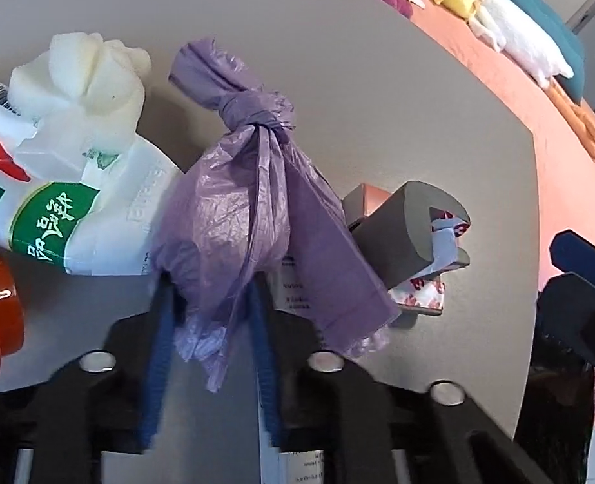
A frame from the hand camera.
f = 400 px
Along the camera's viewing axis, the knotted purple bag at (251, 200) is 116 mm out.
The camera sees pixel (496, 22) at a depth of 1198 mm.
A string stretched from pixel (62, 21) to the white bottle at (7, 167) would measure 122 mm.
